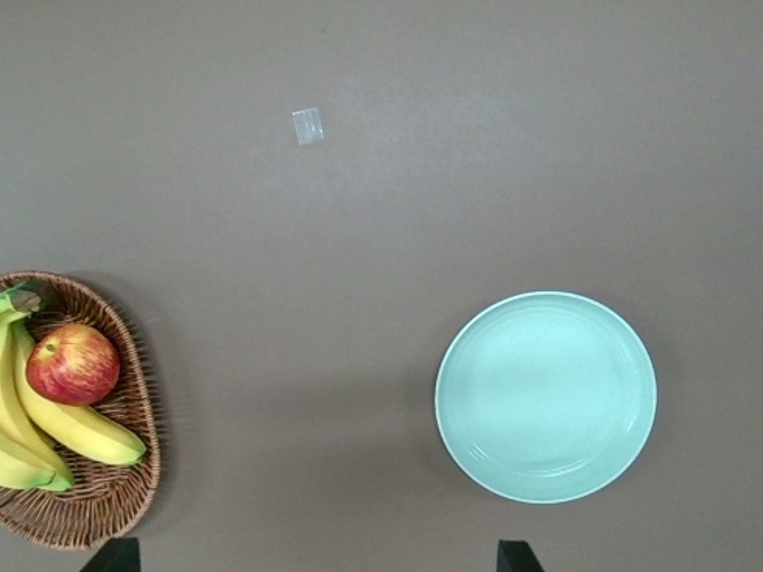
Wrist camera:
If the red apple is the target, is a leftward correction in the camera view the wrong move?
Answer: No
If the gripper and the red apple were listed in the camera's left-to-right order, would the red apple come last?
Answer: No
